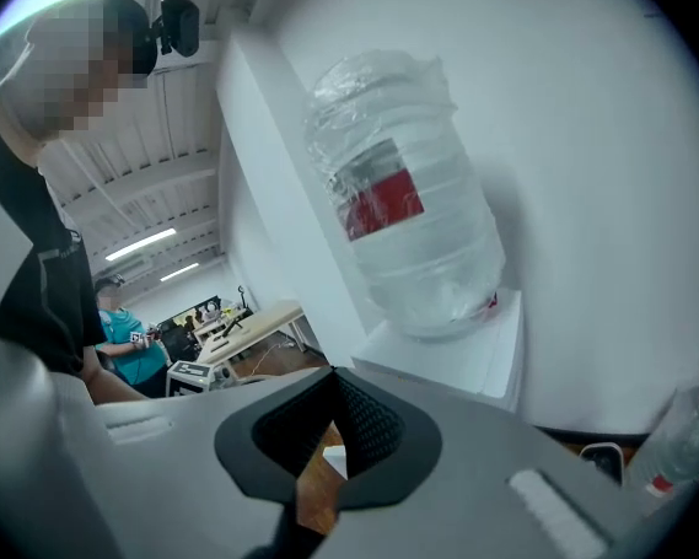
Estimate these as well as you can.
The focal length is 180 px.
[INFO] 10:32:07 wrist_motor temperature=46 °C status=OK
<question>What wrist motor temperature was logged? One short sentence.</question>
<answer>The logged wrist motor temperature was 46 °C.</answer>
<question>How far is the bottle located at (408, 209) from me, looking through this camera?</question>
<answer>Roughly 8.2 in</answer>
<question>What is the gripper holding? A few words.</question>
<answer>Nothing, it looks empty.</answer>
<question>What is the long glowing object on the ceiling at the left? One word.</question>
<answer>Light</answer>
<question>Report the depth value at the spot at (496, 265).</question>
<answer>Roughly 9.2 in</answer>
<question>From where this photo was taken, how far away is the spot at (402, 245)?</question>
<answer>Roughly 9.2 in</answer>
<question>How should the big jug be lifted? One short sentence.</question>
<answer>Support it from below and keep it upright, since it may be heavy and its plastic wrap could slip.</answer>
